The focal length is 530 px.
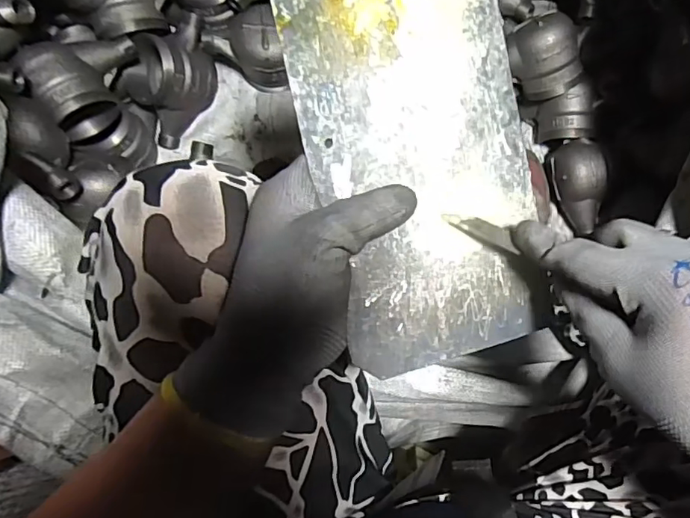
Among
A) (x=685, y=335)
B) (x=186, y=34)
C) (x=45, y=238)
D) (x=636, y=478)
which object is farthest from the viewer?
(x=186, y=34)

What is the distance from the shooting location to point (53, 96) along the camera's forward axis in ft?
2.048

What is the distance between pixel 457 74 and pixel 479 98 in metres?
0.017

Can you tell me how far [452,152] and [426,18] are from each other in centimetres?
6.8

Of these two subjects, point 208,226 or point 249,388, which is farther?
point 208,226

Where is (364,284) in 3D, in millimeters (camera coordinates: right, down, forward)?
(12, 13, 263)

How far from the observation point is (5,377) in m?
0.414

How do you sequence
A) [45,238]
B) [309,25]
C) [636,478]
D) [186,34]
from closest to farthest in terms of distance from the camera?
[309,25], [636,478], [45,238], [186,34]

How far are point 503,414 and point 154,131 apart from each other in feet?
1.868

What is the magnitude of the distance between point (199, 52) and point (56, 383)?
0.431 meters

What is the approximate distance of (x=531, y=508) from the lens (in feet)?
1.199

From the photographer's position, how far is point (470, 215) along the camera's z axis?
27.2cm

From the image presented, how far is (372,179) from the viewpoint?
0.264 metres

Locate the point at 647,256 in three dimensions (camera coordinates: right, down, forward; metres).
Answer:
(0.126, -0.001, 0.201)

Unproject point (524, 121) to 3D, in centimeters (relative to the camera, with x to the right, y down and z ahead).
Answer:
(24.1, -18.2, 67.3)

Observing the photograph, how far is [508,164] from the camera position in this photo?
28.0cm

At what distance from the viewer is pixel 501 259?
278 millimetres

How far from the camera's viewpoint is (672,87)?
1.761 ft

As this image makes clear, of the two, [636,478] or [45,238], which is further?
[45,238]

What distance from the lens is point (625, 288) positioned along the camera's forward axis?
0.201 m

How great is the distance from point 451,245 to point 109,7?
0.570 meters

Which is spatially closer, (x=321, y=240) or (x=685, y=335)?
(x=685, y=335)

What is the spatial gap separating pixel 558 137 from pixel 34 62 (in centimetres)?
58.1
